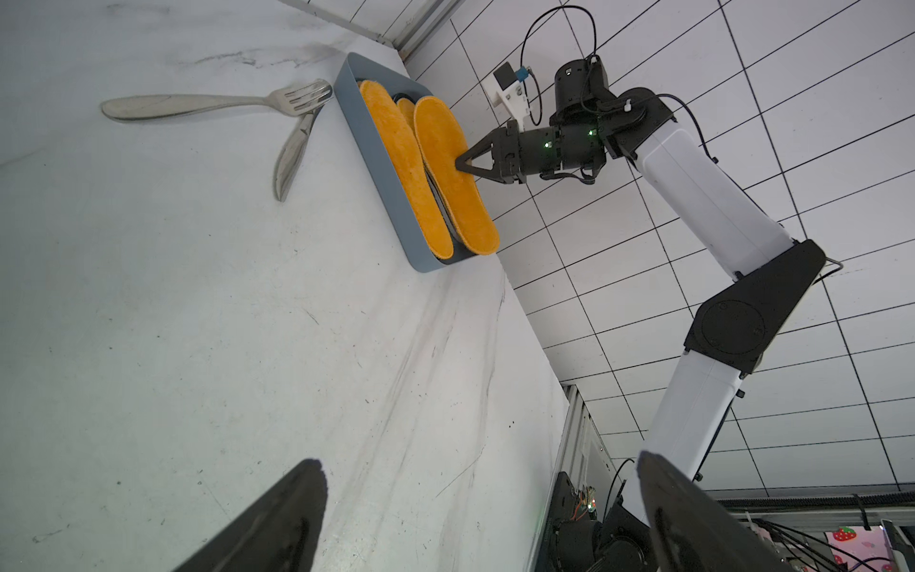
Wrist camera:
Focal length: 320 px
The distance separating the knife located at (x=293, y=149) from the fingertips is 339 millimeters.
The gripper is lined up with the fork located at (x=293, y=100) once it moves 189 millimeters to the left and 100 millimeters up.
In the pointing direction, the distance still to close between the jaws and the fork located at (x=293, y=100) is 324 millimeters.
